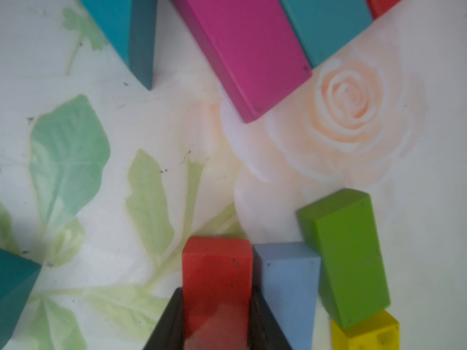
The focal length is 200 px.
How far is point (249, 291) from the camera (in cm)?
8.2
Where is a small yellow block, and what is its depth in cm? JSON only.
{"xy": [375, 334], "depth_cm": 10.4}
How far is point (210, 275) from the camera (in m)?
0.08
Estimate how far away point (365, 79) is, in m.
0.10
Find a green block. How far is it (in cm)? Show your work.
Position in the image: (338, 226)
Opposite edges: (330, 195), (365, 319)
Size in the image = √((365 − 330)² + (319 − 195)²) = 129 px
Physical size ≈ 6.5 cm
Distance from the camera = focal length × physical size / size in the image = 200 × 6.5 / 129 = 10.1 cm
